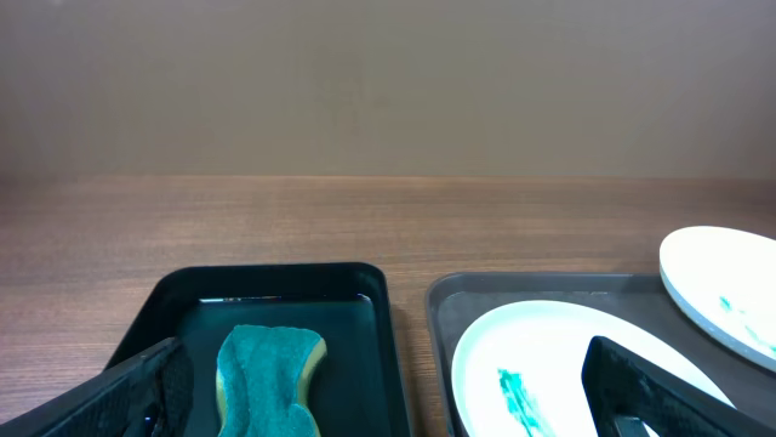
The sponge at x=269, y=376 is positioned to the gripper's left.
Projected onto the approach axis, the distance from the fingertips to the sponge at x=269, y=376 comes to 0.111 m.
